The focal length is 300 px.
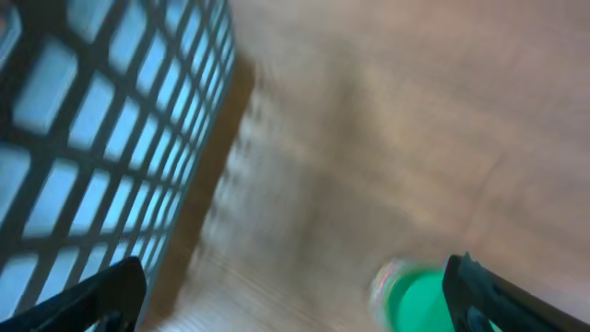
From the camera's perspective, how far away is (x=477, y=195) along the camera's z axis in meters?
0.298

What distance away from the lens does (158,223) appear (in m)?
0.228

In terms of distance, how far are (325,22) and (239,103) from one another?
13.8 cm

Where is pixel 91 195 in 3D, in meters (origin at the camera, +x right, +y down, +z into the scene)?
(-0.094, 0.013, 0.137)

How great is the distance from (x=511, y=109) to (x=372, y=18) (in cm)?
18.1

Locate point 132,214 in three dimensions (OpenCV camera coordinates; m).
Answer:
(-0.098, 0.028, 0.179)

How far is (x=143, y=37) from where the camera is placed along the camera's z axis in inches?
5.44

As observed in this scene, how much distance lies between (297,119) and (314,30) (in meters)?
0.109

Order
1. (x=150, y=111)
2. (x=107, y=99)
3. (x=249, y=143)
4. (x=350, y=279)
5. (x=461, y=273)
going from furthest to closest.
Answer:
1. (x=249, y=143)
2. (x=350, y=279)
3. (x=150, y=111)
4. (x=107, y=99)
5. (x=461, y=273)

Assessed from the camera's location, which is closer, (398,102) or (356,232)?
(356,232)

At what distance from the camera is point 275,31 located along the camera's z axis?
0.342 meters

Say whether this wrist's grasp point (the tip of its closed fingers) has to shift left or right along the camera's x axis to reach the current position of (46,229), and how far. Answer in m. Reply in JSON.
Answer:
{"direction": "left", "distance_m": 0.097}

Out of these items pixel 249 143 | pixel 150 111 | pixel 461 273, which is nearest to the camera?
pixel 461 273

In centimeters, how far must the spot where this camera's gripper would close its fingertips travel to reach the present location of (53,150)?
9.7

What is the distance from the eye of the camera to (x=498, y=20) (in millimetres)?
339

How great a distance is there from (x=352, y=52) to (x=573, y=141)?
249 millimetres

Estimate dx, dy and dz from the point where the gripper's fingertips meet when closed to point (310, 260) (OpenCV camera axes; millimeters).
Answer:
(15, 56, 194)

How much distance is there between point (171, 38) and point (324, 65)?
0.658 ft

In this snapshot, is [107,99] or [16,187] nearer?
[16,187]

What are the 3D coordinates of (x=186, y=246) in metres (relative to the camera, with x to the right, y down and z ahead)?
(-0.108, 0.078, 0.294)

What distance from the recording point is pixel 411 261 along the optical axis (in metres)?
0.287

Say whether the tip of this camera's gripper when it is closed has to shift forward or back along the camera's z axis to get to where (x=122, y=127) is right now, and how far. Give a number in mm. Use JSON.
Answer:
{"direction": "forward", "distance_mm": 48}

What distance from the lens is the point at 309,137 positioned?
315 millimetres

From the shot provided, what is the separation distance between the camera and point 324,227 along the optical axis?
29.5 centimetres

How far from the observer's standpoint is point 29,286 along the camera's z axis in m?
0.116

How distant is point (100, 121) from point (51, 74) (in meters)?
0.032

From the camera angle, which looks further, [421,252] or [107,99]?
[421,252]
